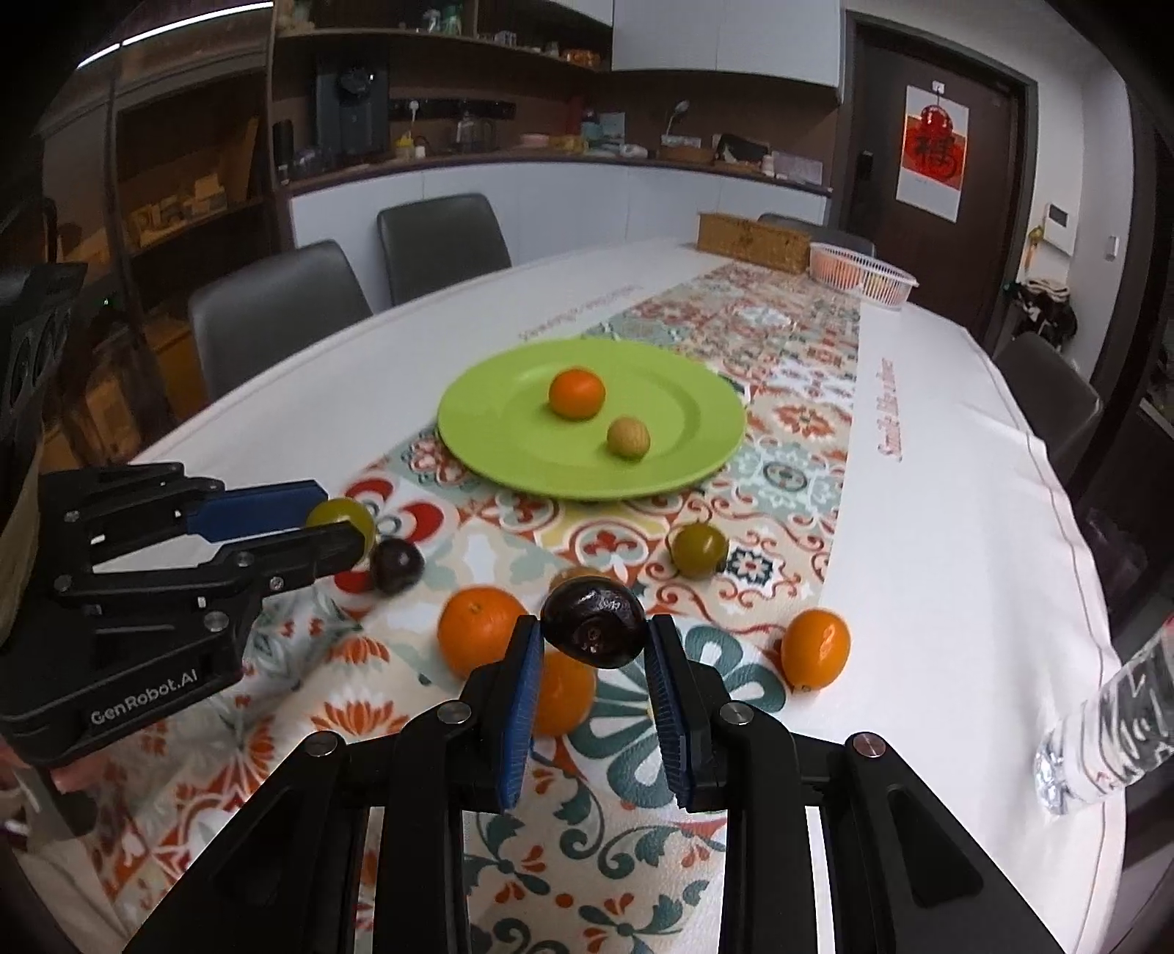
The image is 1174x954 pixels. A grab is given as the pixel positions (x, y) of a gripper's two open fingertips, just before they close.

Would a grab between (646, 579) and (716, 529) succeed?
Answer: Yes

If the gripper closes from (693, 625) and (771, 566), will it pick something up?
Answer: No

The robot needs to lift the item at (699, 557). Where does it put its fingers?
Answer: [[649, 558], [737, 556]]

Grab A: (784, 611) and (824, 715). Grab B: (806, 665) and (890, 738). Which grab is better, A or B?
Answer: A

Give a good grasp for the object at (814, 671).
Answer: [[763, 623], [851, 694]]

